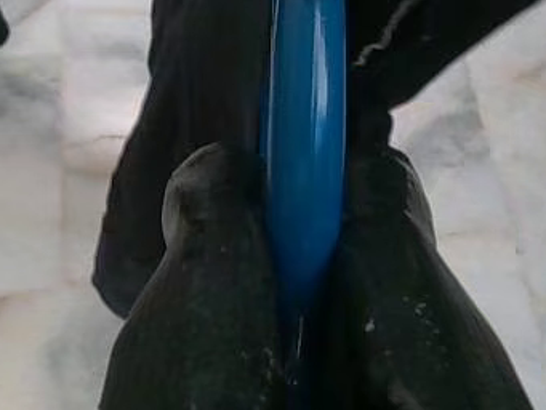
I need the actual distance from pixel (378,353) to pixel (383,263), not the on-screen one.
Answer: 1.1 cm
Depth to pixel (324,322), please.
Answer: 7.5 cm
Is it pixel (519,188) or pixel (378,353) that's closer to the camera?
Answer: pixel (378,353)
If I'm looking through this camera, how far away is pixel (261,194)?
Answer: 7.9 cm
What's the depth of pixel (324,263) in this frame?
Answer: 7.4 cm
